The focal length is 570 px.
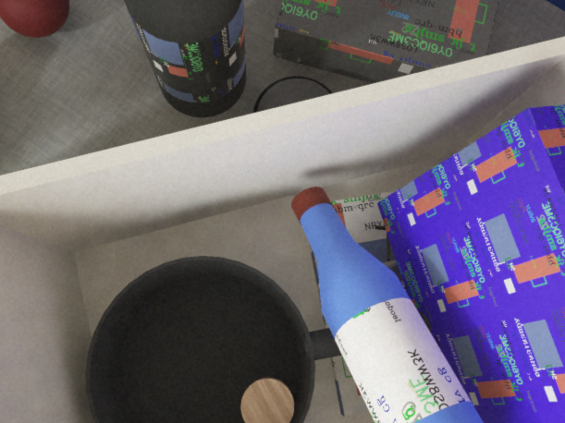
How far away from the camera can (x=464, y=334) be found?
1.288ft

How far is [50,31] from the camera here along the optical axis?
0.548m

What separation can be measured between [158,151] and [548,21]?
0.476 meters

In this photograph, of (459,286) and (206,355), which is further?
(206,355)

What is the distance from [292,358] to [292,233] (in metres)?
0.116

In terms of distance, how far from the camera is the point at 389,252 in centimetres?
51.1

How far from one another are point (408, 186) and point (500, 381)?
0.147m

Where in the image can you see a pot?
(199, 350)

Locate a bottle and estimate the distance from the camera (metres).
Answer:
(382, 332), 0.366 metres

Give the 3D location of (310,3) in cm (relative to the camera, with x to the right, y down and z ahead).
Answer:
(2.6, -19.3, 53.0)

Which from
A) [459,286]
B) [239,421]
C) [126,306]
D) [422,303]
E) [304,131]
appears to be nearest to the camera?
[304,131]

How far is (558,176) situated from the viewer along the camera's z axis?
313 mm

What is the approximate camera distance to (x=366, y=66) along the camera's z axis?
21.70 inches

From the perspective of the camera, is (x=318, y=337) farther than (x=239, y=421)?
No

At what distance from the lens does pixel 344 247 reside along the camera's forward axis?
1.358ft

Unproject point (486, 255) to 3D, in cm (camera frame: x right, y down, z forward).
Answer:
(13.0, 2.8, 36.5)

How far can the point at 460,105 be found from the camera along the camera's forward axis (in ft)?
1.335

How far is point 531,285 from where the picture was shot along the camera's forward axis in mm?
338

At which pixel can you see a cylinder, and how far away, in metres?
(267, 405), 0.437 metres

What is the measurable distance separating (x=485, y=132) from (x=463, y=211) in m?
0.142
